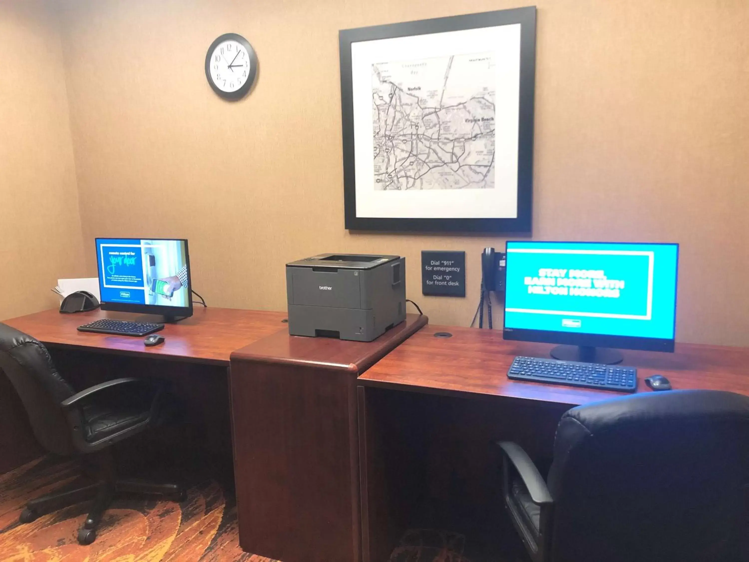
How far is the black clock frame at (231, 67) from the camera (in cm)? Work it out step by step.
Opposite edges: (231, 33), (231, 101)
Physical size ~ 31.4 cm
Apparent size = 101 - 33 = 68 px
Focal length ~ 570 px
Distance from the camera = focal length * physical size / apparent size = 570 * 31.4 / 68 = 263.2 cm
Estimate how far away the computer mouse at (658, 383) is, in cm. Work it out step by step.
Opposite edges: (645, 382), (670, 382)
Physical size ~ 7.3 cm
Apparent size = 670 - 645 = 25 px
Distance from the camera = focal length * physical size / apparent size = 570 * 7.3 / 25 = 166.4 cm
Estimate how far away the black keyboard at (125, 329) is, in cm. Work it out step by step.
Opposite edges: (80, 325), (156, 331)
Physical size ~ 33.1 cm
Apparent size = sqrt((156 - 80)**2 + (331 - 325)**2) = 76 px
Distance from the camera = focal length * physical size / apparent size = 570 * 33.1 / 76 = 248.2 cm
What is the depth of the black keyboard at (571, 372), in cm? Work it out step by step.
Opposite edges: (510, 366), (637, 380)
Physical size ~ 38.6 cm
Apparent size = sqrt((637 - 510)**2 + (380 - 366)**2) = 128 px
Distance from the camera = focal length * physical size / apparent size = 570 * 38.6 / 128 = 171.9 cm
